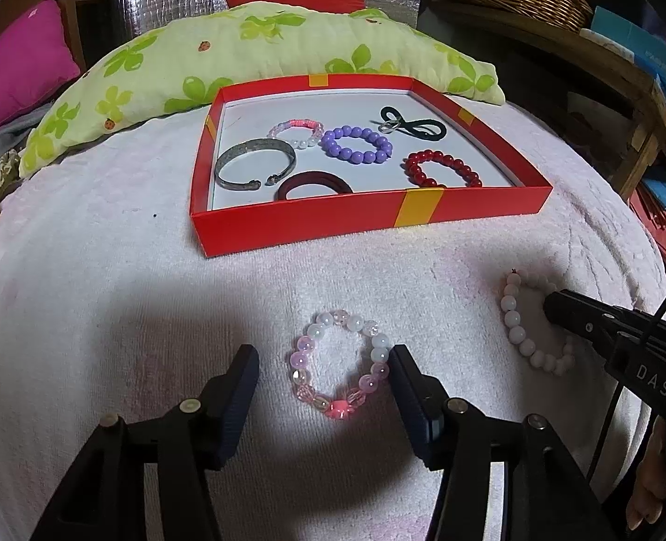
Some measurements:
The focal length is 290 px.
Taking depth into account, what's the distance between the spot at pixel (x=431, y=445) and the spot at pixel (x=393, y=40)? Reply in plain English. Looks like 0.494 meters.
Please tell me the depth of the spot at pixel (x=527, y=403) as seen from the camera. Reply in plain English. 0.110 meters from the camera.
Quick one: depth of the spot at pixel (x=431, y=445)? Reply in plain English. Approximately 0.068 meters.
Depth of the spot at pixel (x=422, y=402) from the viewer? Reply in plain English. Depth: 0.078 meters.
